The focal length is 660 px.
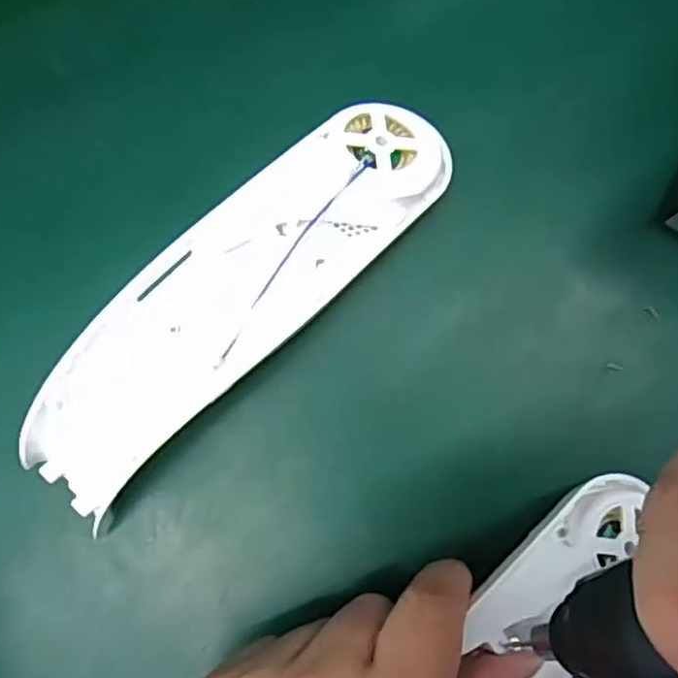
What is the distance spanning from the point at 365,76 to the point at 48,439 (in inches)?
7.87

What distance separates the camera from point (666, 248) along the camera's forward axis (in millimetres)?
272

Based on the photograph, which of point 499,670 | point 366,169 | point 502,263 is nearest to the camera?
point 499,670

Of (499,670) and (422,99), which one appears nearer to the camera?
(499,670)

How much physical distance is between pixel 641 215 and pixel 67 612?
0.908 feet

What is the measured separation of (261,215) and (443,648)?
6.04 inches

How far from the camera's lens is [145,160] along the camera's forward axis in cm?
30.1

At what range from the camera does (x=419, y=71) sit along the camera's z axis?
29.5cm

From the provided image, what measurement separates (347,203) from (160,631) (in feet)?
0.569

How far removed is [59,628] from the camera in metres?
0.252

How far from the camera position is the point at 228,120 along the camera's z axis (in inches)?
11.74

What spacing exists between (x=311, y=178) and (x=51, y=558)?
17.5 centimetres

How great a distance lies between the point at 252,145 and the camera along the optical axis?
0.980 feet

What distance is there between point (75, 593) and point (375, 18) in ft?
0.885

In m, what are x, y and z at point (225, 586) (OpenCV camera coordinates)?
(-0.043, 0.094, 0.252)

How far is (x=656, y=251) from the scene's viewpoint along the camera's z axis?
27.2 centimetres

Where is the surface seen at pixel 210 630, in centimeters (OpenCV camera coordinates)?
(-4.8, 10.9, 25.0)

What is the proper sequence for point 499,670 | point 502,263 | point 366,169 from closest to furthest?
point 499,670 < point 366,169 < point 502,263

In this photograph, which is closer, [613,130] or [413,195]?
[413,195]

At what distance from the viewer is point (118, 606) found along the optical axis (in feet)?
0.825

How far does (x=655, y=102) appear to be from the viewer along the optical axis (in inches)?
11.04

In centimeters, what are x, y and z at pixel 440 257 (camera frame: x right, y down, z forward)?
(4.1, -3.3, 26.8)

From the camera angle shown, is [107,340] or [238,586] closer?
[107,340]
